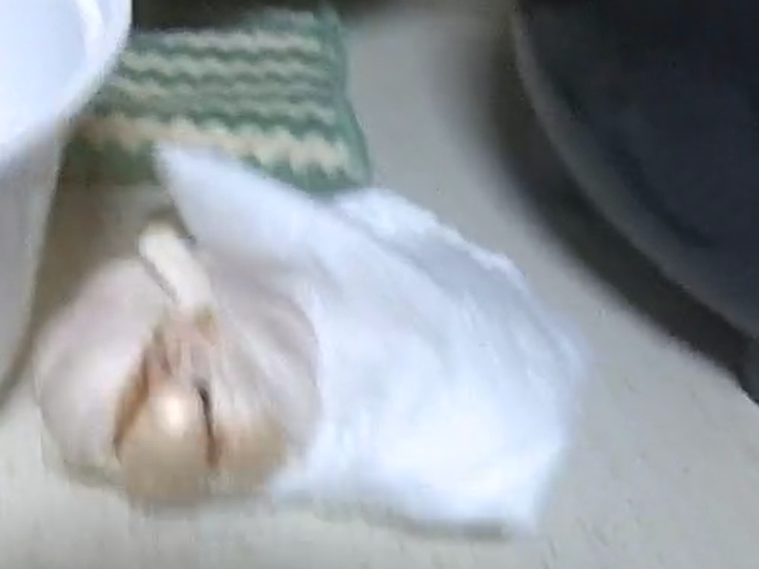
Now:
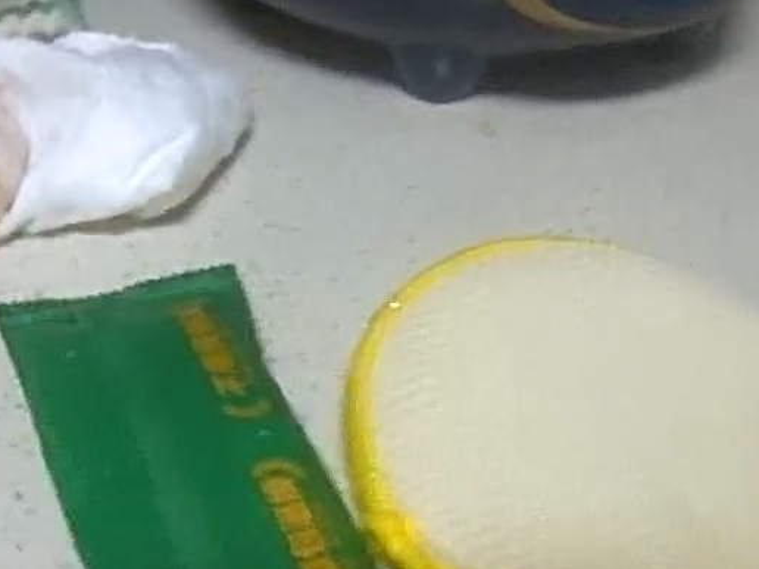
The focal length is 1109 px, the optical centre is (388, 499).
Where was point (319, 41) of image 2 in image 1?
[640, 279]
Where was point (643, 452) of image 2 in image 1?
out of view
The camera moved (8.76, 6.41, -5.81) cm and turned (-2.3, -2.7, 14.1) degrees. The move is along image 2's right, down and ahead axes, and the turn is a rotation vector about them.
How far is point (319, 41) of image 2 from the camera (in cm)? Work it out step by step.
Match in image 1: (640, 279)
Lens distortion: too large to triangulate
Depth by eye ≈ 34.7 cm
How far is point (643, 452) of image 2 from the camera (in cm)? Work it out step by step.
Match in image 1: out of view, so can't triangulate
Depth by eye ≈ 21.4 cm
